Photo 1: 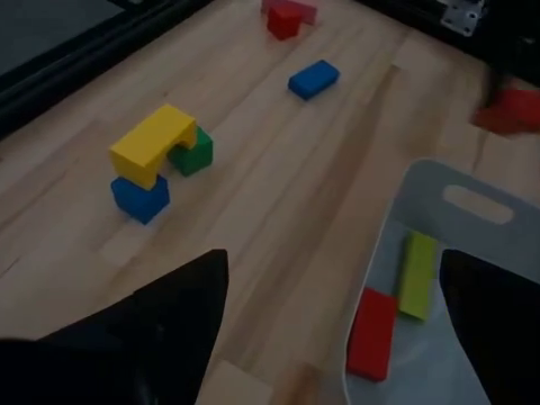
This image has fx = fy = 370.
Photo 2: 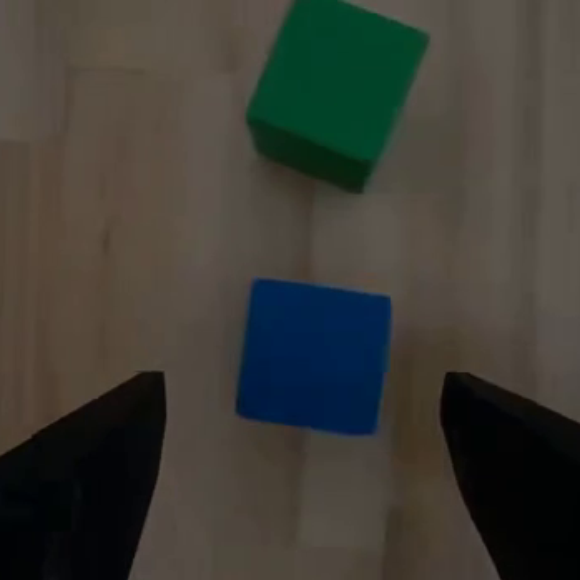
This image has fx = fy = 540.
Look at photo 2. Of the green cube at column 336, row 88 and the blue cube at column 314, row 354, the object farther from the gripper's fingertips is the green cube.
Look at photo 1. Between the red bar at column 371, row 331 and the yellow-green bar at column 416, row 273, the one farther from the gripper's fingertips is the yellow-green bar.
